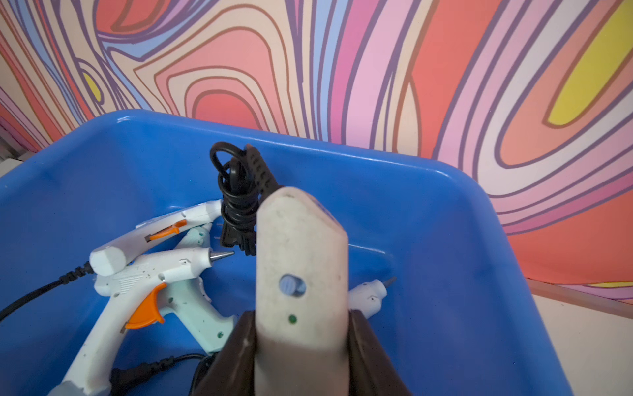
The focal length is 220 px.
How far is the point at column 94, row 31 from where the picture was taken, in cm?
23.4

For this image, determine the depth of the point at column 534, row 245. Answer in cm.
27.3

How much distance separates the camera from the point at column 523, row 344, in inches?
4.8

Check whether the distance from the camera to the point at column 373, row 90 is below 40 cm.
yes

